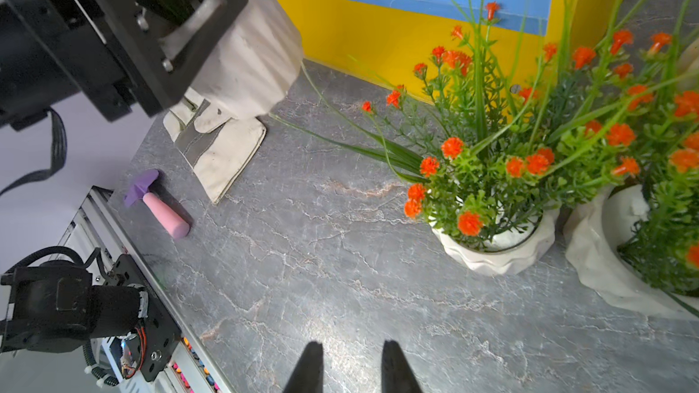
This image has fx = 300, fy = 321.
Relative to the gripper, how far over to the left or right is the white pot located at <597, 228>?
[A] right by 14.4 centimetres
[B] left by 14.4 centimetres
A

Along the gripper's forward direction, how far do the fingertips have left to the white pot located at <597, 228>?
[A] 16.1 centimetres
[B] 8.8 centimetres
B

